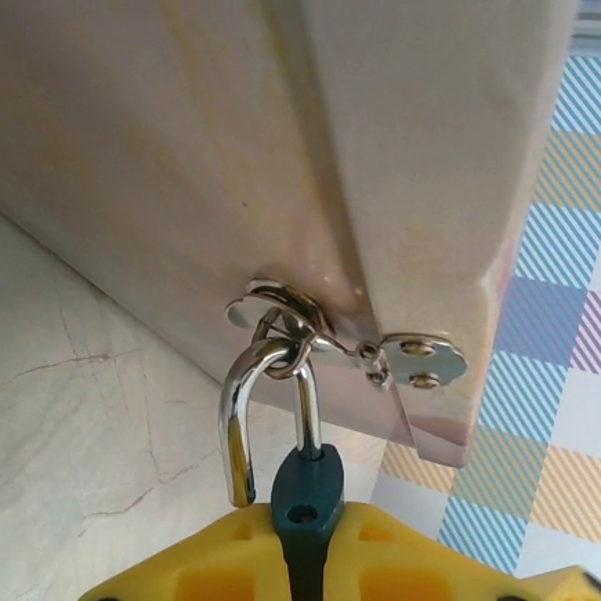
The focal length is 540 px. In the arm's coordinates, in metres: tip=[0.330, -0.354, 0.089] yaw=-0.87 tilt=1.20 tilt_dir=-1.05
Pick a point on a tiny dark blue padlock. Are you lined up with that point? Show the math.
Tiny dark blue padlock: pixel (308, 485)
Going straight down, the gripper lands at: (10, 436)
Gap right in the picture: about 0.003 m
Gap up in the picture: about 0.011 m (measured in the arm's xy plane; from this camera angle, the point appears below the landing spot)
Picture right, in the arm's axes = (cos(yaw), sin(yaw)) = (cos(-0.87), sin(-0.87)) = (0.645, -0.764)
Picture up, in the arm's axes = (-sin(yaw), cos(yaw)) = (0.764, 0.645)
Move = gap right * picture right + gap up * picture up = 0.003 * (0.645, -0.764) + 0.011 * (0.764, 0.645) = (0.010, 0.005) m
Target = tip + move = (0.330, -0.354) + (0.010, 0.005) = (0.340, -0.349) m
Length of the move = sqrt(0.010^2 + 0.005^2) = 0.011 m
Lined up (within 0.02 m)? 0.011 < 0.02, so yes
